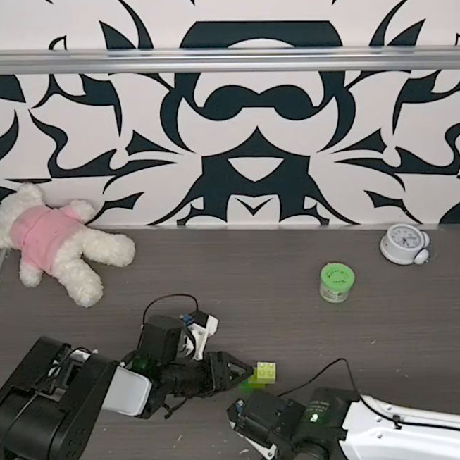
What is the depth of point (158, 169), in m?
1.152
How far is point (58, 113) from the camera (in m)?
1.049
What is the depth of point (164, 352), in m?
0.825
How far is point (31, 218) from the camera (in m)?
1.113
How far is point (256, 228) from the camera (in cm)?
125.4
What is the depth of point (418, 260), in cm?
115.5
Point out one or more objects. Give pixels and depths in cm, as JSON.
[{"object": "white plush toy pink shirt", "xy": [48, 238], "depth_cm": 108.0}, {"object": "small white alarm clock", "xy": [406, 244], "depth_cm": 115.6}, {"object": "green lidded jar", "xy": [337, 278], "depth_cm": 108.0}]
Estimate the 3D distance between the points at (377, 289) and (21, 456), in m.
0.808
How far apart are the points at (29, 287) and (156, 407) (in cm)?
47.9
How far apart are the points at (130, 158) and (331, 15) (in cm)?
48.6
